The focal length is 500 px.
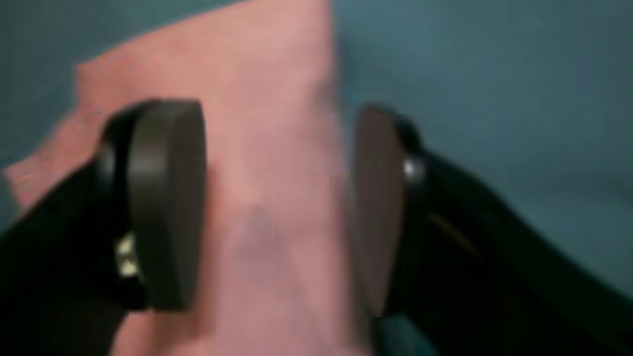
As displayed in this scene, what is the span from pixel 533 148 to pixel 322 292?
2.61 inches

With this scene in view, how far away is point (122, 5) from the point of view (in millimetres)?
266

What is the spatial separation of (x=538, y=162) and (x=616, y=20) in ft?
0.122

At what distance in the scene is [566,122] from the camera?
12.5 centimetres

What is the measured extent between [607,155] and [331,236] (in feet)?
0.230

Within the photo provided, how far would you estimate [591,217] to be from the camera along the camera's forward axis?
11.9 cm

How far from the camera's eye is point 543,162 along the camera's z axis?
0.416 feet

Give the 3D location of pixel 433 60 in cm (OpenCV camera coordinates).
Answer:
(3.4, -3.5, 14.7)

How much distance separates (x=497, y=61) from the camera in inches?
5.37

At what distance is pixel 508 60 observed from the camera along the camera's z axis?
0.442ft

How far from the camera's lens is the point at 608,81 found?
4.74 inches

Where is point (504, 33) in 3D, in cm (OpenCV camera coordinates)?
(5.0, -3.9, 13.6)

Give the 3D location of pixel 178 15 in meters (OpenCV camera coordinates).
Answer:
(-0.066, -0.077, 0.229)

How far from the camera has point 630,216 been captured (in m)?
0.115

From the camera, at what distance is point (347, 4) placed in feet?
0.555
